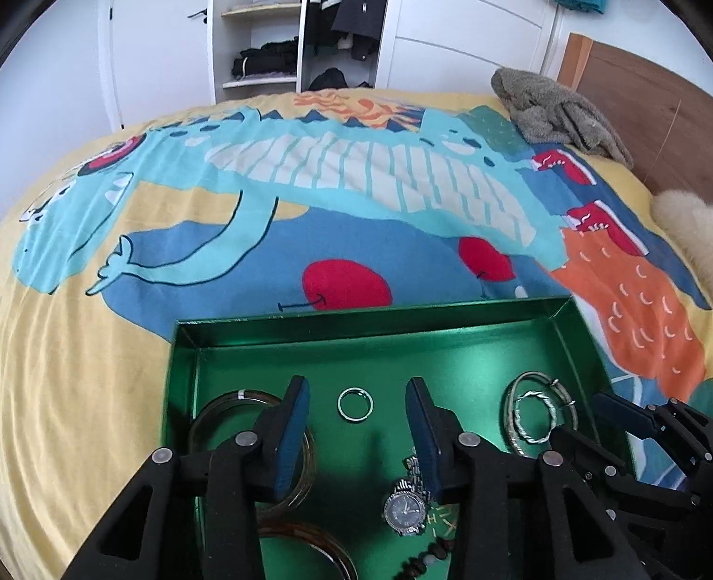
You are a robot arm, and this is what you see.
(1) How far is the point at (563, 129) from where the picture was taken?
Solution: Around 416mm.
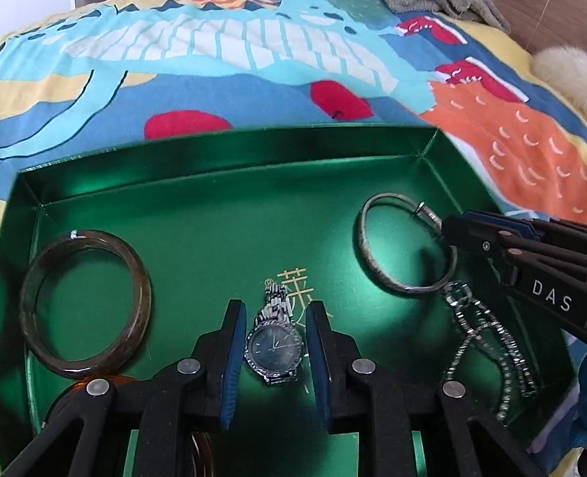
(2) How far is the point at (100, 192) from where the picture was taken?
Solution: Around 153mm.
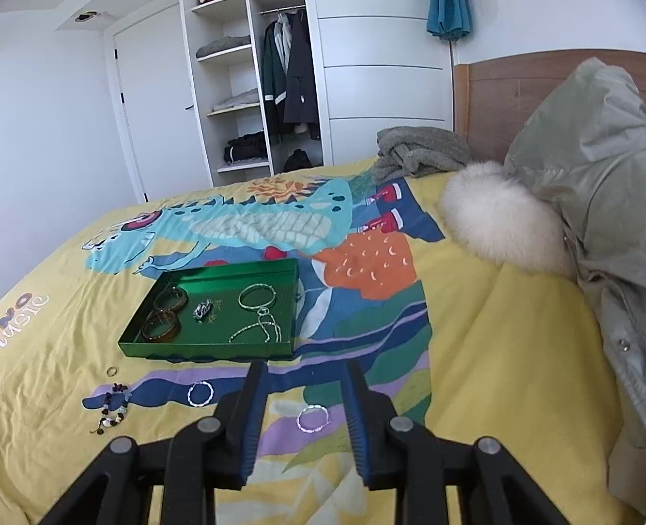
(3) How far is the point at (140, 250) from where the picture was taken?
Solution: Around 768mm.
